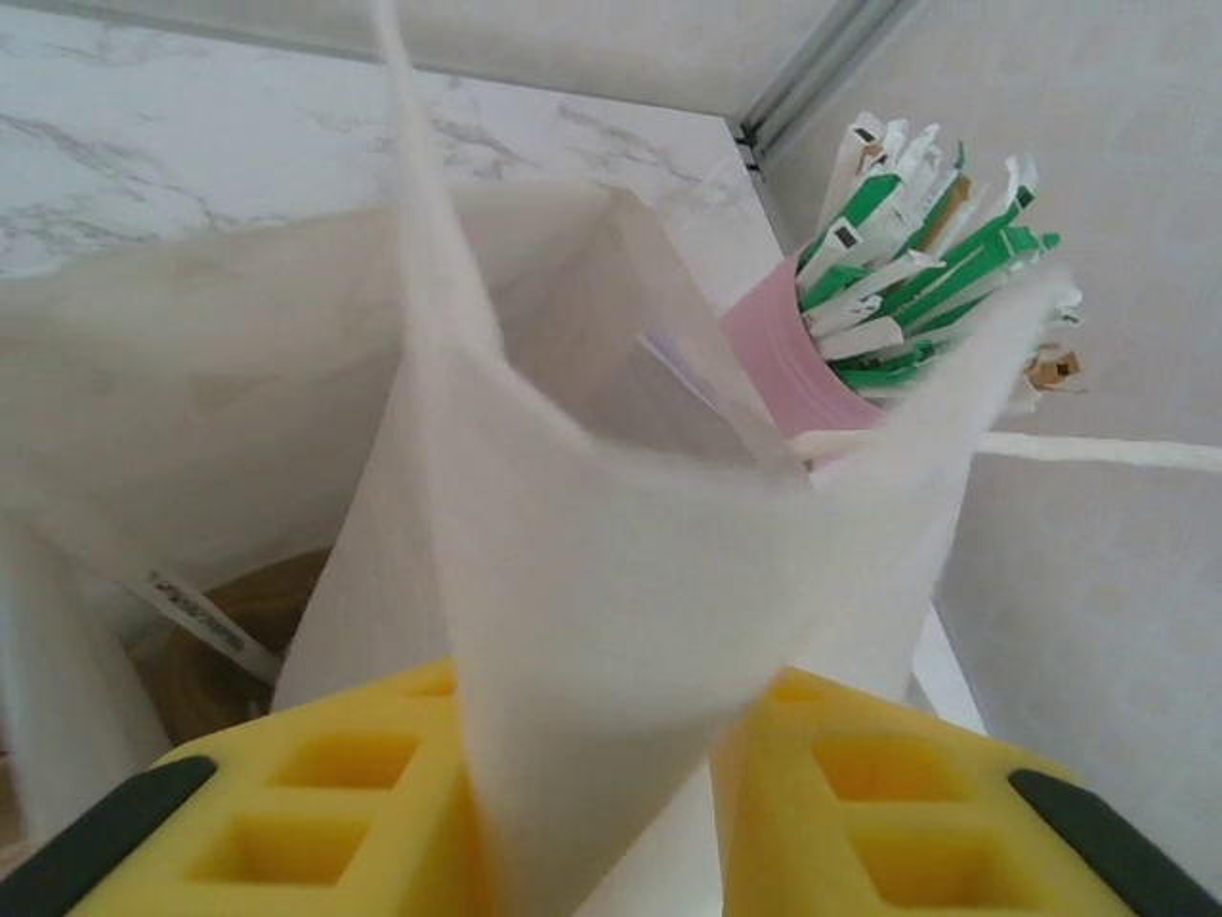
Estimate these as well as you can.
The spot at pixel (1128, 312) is 17.2cm above the countertop.
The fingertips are 27.8cm off the countertop.
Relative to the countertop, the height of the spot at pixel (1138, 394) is 15.5cm.
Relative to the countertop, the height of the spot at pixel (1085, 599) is 6.6cm.
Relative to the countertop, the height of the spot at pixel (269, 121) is 0.0cm.
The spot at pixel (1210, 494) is 16.4cm above the countertop.
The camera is 36.5cm above the countertop.
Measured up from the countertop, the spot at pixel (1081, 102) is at 20.6cm.
